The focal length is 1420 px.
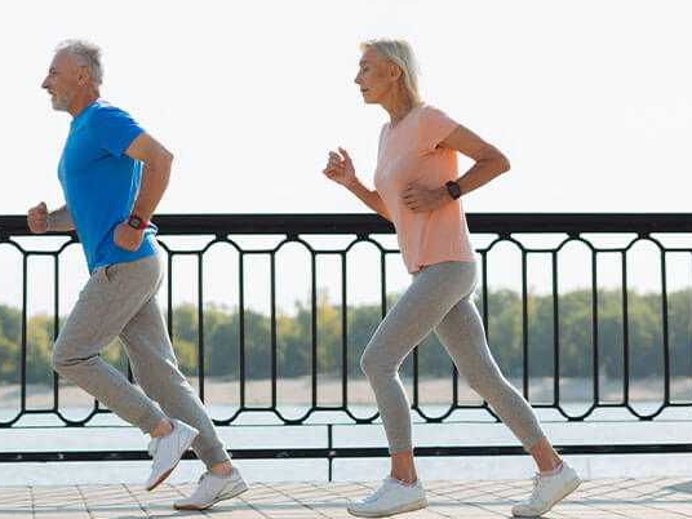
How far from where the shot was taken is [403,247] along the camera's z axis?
545cm

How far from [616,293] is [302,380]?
182 cm

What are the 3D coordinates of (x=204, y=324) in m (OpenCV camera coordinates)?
(-0.70, 0.32, 6.98)

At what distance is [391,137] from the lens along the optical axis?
5.44 meters

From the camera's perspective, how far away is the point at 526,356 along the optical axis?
290 inches

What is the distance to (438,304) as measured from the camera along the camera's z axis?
210 inches

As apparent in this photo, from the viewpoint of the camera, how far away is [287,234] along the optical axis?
22.5 ft

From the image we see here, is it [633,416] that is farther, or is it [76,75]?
[633,416]

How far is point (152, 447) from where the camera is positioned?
17.3ft

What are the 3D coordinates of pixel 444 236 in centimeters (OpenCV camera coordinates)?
(36, -8, 534)

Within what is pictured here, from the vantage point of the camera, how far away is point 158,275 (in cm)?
539

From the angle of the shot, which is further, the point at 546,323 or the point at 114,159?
the point at 546,323

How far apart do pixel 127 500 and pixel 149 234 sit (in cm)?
121

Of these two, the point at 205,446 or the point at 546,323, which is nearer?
the point at 205,446

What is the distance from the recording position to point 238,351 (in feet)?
22.9

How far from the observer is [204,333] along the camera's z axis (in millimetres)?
6985

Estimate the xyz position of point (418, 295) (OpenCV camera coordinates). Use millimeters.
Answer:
(267, 131, 5330)

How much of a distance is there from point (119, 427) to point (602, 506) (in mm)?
1974

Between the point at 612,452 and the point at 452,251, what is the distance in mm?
2280

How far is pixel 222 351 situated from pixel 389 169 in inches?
76.9

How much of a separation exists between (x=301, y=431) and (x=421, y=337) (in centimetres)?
167
